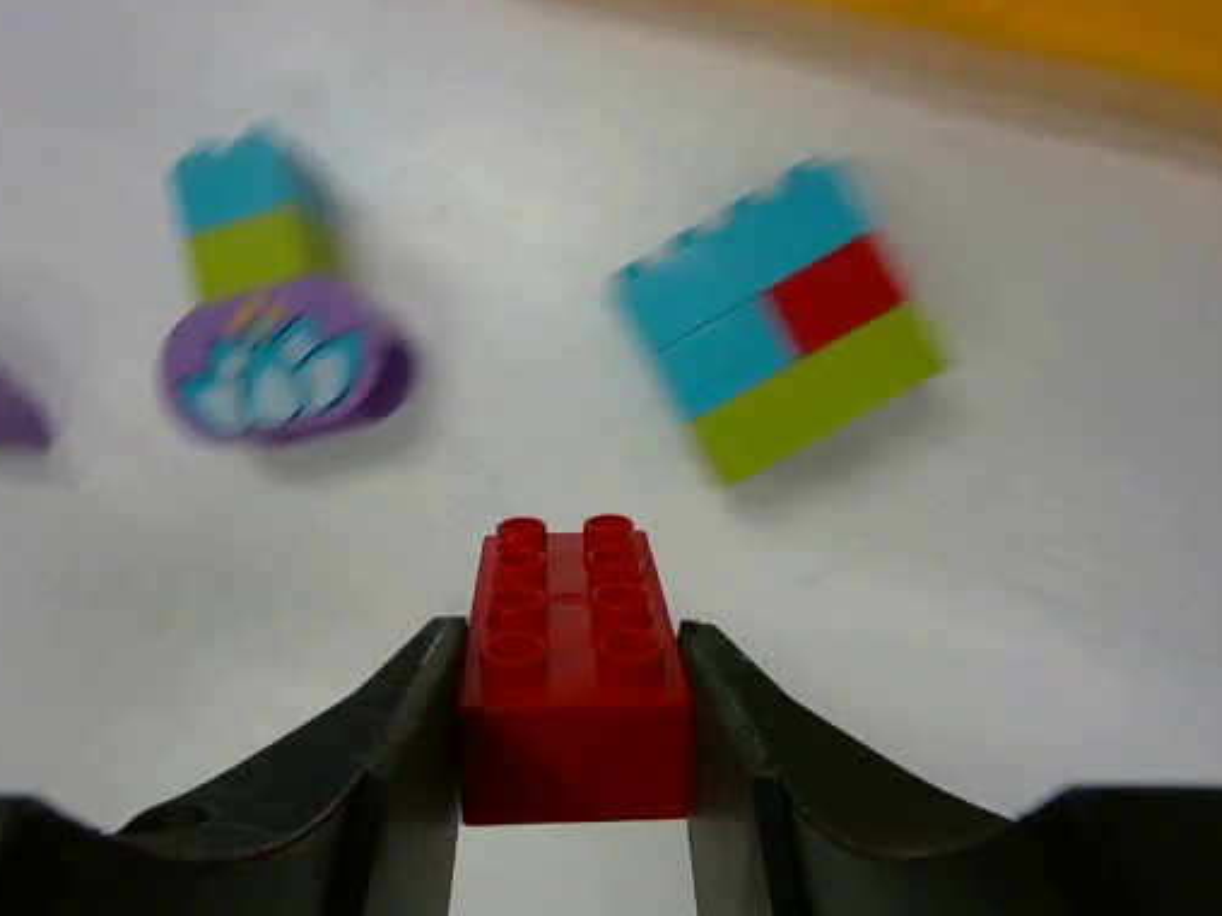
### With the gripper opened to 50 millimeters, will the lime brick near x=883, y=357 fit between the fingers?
Yes

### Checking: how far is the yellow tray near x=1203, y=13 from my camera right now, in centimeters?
About 20.6 centimeters

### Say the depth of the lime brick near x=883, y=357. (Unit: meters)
About 0.229 meters

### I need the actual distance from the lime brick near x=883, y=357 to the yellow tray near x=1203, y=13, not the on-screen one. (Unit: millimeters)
About 99 millimeters

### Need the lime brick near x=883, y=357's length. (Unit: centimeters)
About 6.0 centimeters

